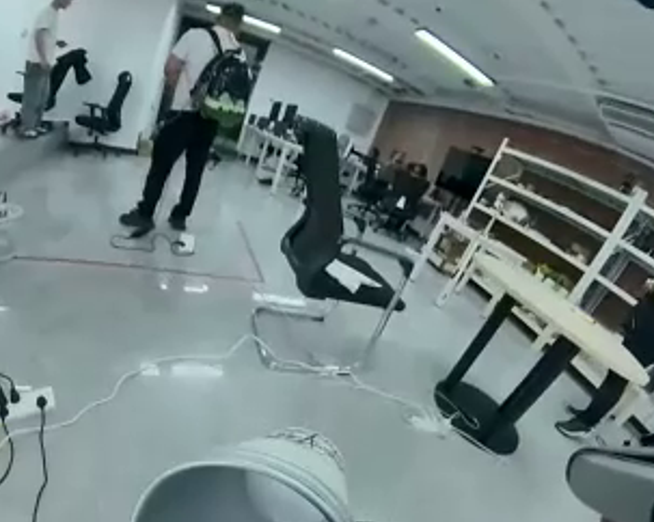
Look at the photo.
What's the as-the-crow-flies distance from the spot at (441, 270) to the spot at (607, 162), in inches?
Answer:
Somewhere around 98.9 inches.
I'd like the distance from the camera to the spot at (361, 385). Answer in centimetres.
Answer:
Close to 141.7 centimetres.
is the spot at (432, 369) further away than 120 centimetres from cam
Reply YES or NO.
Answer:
YES.
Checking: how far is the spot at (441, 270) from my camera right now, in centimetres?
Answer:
424.4 centimetres, roughly.
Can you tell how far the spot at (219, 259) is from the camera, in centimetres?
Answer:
The depth is 214.8 centimetres.
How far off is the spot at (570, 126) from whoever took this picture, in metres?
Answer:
Approximately 3.821 metres.
